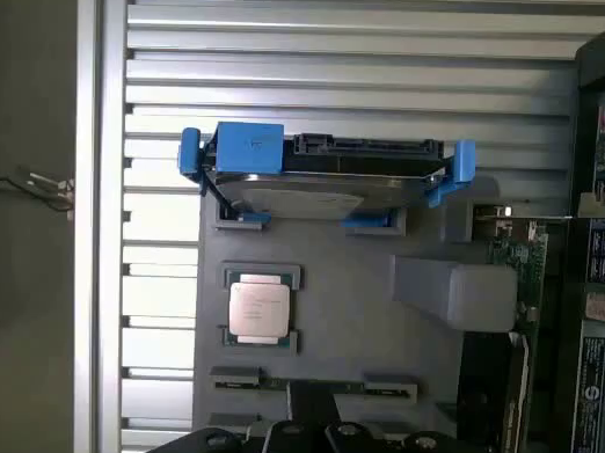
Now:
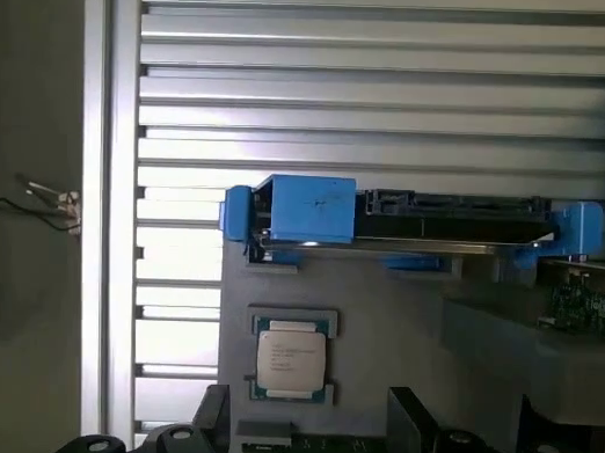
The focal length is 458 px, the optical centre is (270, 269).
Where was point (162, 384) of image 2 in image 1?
[146, 333]
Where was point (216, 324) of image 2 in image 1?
[194, 280]
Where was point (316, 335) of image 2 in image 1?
[282, 287]
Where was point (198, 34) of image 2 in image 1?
[179, 21]
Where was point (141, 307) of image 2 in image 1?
[128, 265]
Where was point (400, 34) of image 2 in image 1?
[358, 21]
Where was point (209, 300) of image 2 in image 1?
[188, 258]
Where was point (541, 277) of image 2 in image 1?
[477, 232]
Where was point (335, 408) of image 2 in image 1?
[299, 355]
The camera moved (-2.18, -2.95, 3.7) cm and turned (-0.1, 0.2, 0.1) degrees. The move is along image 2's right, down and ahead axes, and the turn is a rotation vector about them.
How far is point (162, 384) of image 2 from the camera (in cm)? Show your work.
Same point in image 1: (146, 333)
Lens distortion: small
With the camera's turn undone = (146, 333) rotated by (0.1, -0.2, -0.1) degrees = (144, 332)
Parallax in y = 332 - 384 = -52 px
Pixels from centre = 332 - 269 = 63 px
Depth = (focal length · move down - pixels from centre · move ahead) / parallax = (458 · (-2.95) - 63 · 3.7) / (-52) = (-1351.1 - 233.1) / (-52) = -1584.2 / (-52) = 30.5 cm
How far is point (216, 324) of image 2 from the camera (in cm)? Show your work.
Same point in image 1: (194, 280)
Lens distortion: small
With the camera's turn undone = (194, 280) rotated by (0.1, -0.2, -0.1) degrees = (192, 279)
Parallax in y = 279 - 324 = -45 px
Pixels from centre = 279 - 269 = 10 px
Depth = (focal length · move down - pixels from centre · move ahead) / parallax = (458 · (-2.95) - 10 · 3.7) / (-45) = (-1351.1 - 37) / (-45) = -1388.1 / (-45) = 30.8 cm
